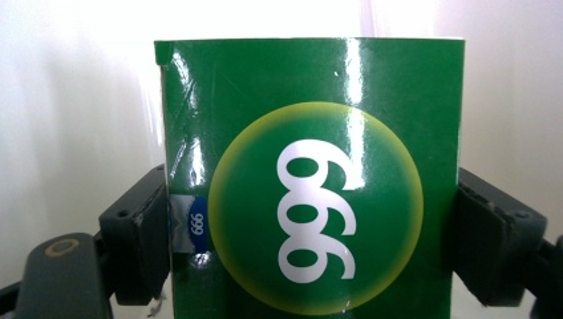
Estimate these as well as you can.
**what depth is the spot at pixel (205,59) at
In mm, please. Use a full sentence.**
From the viewpoint of this photo, the spot at pixel (205,59) is 71 mm away.

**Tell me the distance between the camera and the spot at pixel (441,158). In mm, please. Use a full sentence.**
Seen from the camera, the spot at pixel (441,158) lies at a depth of 75 mm.

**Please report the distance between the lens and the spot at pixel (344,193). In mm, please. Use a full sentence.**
The estimated depth of the spot at pixel (344,193) from the camera is 74 mm.

